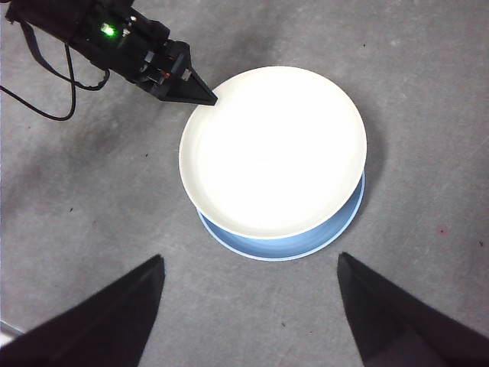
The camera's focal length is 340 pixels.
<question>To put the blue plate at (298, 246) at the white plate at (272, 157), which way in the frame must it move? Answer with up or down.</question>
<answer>up</answer>
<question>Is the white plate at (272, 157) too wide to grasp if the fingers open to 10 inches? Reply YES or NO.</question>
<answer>NO</answer>
